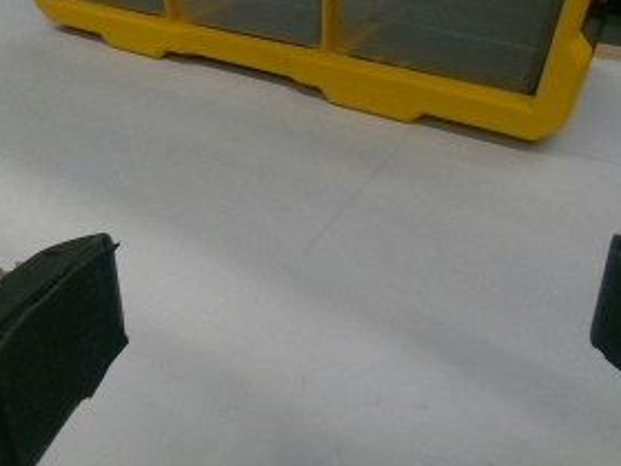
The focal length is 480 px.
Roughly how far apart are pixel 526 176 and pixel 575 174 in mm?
25

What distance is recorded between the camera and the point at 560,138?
0.258 metres

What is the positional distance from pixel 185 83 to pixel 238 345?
0.215 m

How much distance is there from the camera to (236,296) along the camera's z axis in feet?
0.580

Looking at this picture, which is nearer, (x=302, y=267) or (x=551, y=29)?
(x=302, y=267)

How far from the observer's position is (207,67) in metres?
0.335

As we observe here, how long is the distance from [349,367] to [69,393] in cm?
9.6

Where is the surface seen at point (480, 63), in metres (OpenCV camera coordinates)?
(0.087, -0.087, 0.245)

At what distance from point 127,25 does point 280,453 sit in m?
0.319

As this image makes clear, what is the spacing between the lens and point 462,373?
5.97 inches

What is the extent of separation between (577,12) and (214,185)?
17.7 cm

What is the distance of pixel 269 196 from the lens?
223 mm

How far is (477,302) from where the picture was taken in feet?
0.570

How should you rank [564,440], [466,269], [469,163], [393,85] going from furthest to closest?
1. [393,85]
2. [469,163]
3. [466,269]
4. [564,440]

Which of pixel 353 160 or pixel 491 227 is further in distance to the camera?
pixel 353 160

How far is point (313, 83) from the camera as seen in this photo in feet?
0.951

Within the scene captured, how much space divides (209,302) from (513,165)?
0.539ft

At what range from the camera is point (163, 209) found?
8.52 inches

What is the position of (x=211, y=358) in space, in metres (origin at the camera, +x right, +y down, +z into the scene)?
(-0.032, 0.041, 0.157)

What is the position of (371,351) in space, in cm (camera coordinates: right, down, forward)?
(2.0, 3.9, 15.9)

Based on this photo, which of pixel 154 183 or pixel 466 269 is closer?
pixel 466 269

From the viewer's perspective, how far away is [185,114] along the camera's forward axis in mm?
284

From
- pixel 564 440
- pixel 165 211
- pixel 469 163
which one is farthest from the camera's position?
pixel 469 163
